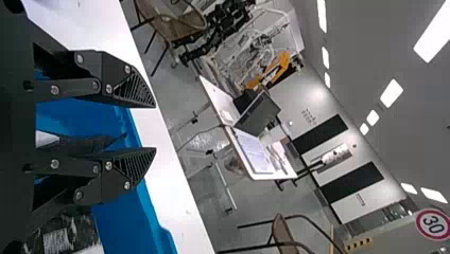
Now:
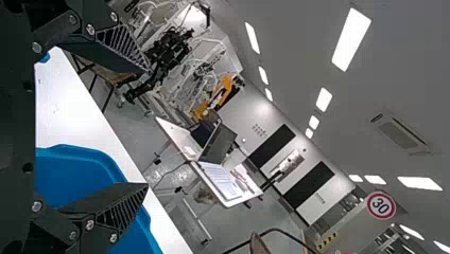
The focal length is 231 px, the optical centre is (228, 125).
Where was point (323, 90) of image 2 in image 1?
[393, 82]
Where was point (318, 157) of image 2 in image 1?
[369, 156]
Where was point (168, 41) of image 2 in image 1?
[229, 6]
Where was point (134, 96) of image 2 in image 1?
[188, 59]
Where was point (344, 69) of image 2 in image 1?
[427, 60]
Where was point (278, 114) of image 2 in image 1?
[333, 103]
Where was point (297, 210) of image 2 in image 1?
[332, 205]
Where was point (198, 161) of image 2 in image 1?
[234, 127]
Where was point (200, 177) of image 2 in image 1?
[232, 143]
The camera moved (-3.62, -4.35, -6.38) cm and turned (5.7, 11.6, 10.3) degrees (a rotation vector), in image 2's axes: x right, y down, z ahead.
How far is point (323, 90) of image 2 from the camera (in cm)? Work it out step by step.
Same point in image 1: (393, 82)
Lens distortion: small
Without the rotation = (393, 82) rotated by (-5.7, -11.6, -10.3) degrees = (322, 87)
Shift in y = 87 − 90 = -3 px, too small to triangulate
Depth ≈ 470.8 cm
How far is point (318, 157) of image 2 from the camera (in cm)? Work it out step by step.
Same point in image 1: (369, 156)
Lens distortion: small
Without the rotation = (369, 156) rotated by (-5.7, -11.6, -10.3) degrees = (317, 156)
Shift in x = 317 − 318 = -1 px, too small to triangulate
Depth ≈ 801.7 cm
